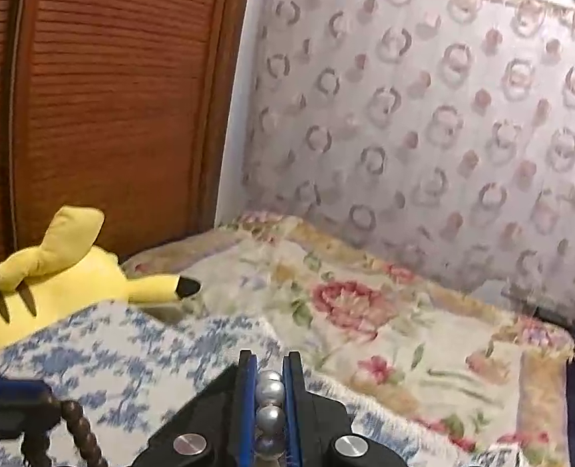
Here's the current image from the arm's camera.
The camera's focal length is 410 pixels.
Please tell me the depth of point [527, 287] as seen from the camera.
(1) 113 centimeters (2) 187 centimeters (3) 68 centimeters
-> 2
Guess how far point [445, 241] is from the lens.
(1) 420 centimeters (2) 100 centimeters (3) 863 centimeters (4) 204 centimeters
-> 4
Depth of point [335, 44] from the viewer?
(1) 310 centimeters (2) 204 centimeters (3) 134 centimeters
-> 2
Depth reading at point [109, 332]?
(1) 66 centimeters (2) 93 centimeters (3) 47 centimeters (4) 33 centimeters
-> 3
What's farther from the viewpoint: point [142, 242] or point [150, 63]?
(1) point [150, 63] (2) point [142, 242]
-> 2
Kindly provide the distance between point [142, 242] and point [527, 287].
(1) 302 centimeters (2) 112 centimeters (3) 184 centimeters (4) 495 centimeters
-> 3
Estimate depth: point [99, 18].
(1) 84 centimeters (2) 379 centimeters (3) 230 centimeters (4) 139 centimeters
-> 1
How far do you reckon point [445, 241] is from point [335, 44]?
(1) 55 centimeters (2) 119 centimeters
-> 2
